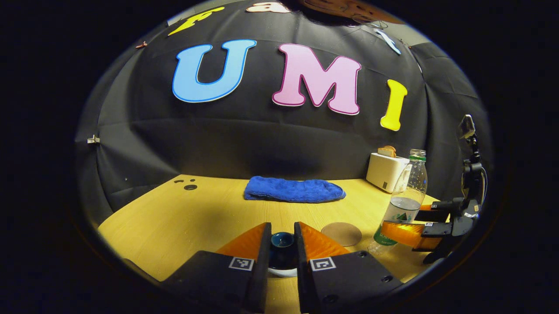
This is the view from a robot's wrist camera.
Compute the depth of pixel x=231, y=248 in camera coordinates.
0.082m
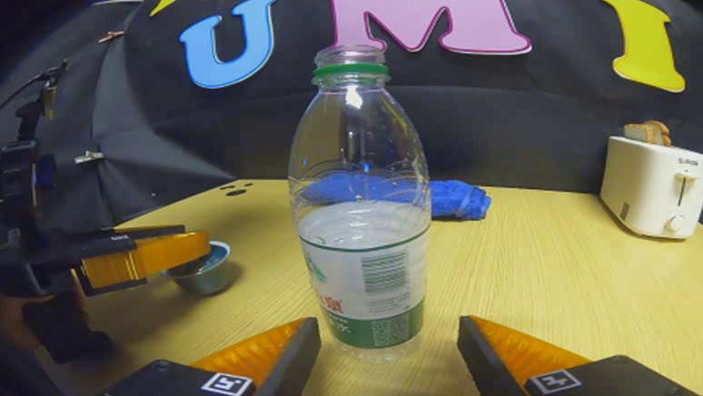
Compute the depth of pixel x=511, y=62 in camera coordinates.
0.425m
